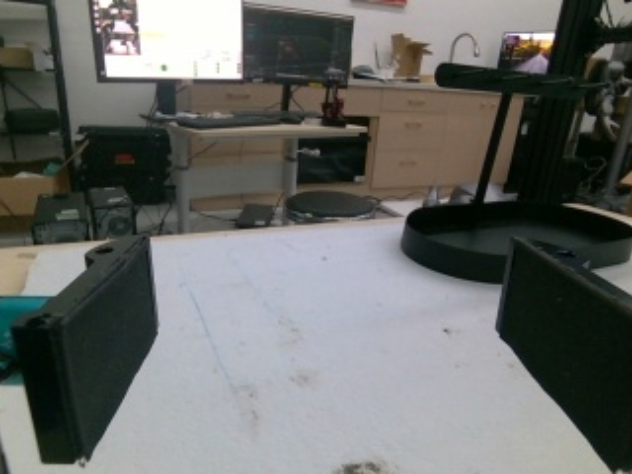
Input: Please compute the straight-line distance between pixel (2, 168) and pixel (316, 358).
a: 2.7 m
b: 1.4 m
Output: a
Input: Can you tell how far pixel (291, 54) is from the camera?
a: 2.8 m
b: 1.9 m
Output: b
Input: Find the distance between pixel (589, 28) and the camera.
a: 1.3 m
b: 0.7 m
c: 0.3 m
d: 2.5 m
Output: a
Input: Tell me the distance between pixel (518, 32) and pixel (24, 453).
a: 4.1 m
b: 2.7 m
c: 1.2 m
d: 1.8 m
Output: a
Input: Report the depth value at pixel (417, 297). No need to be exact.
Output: 0.4 m.
